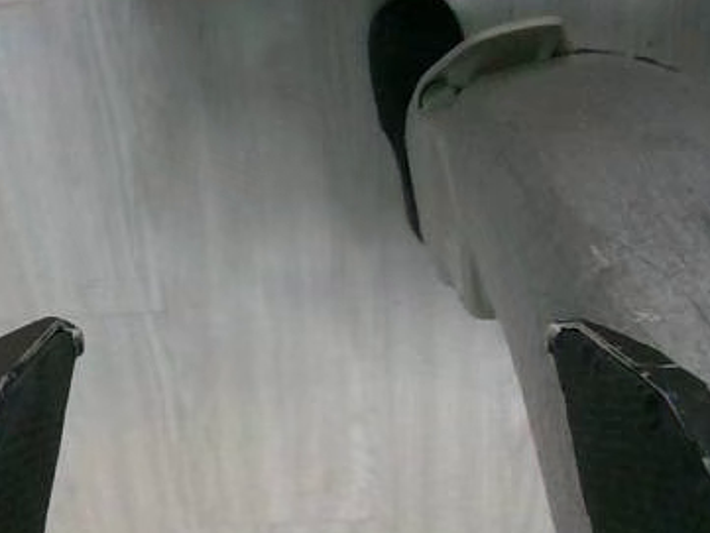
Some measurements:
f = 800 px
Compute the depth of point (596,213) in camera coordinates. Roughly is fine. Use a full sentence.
Point (596,213) lies at roughly 15 cm from the camera.
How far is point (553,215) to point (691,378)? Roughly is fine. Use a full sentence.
Measured point to point, point (553,215) and point (691,378) are 7 cm apart.
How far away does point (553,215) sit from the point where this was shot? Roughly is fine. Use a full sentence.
Seen from the camera, point (553,215) lies at a depth of 16 cm.
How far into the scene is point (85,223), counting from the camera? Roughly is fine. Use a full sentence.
In camera coordinates, point (85,223) has a depth of 61 cm.
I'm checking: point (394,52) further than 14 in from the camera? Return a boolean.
True
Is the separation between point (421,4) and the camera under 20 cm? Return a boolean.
False
